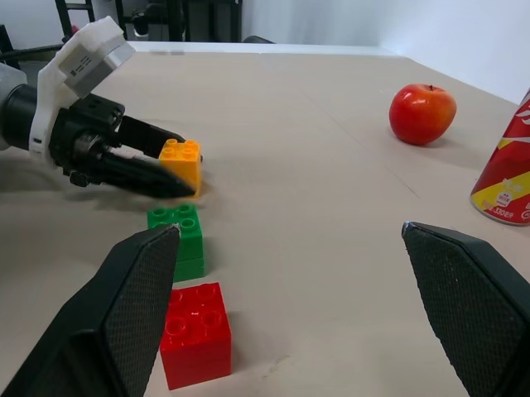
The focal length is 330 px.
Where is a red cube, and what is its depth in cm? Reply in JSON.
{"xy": [195, 345], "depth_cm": 14.7}
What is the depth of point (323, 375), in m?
0.17
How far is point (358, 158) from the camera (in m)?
0.37
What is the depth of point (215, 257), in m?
0.23
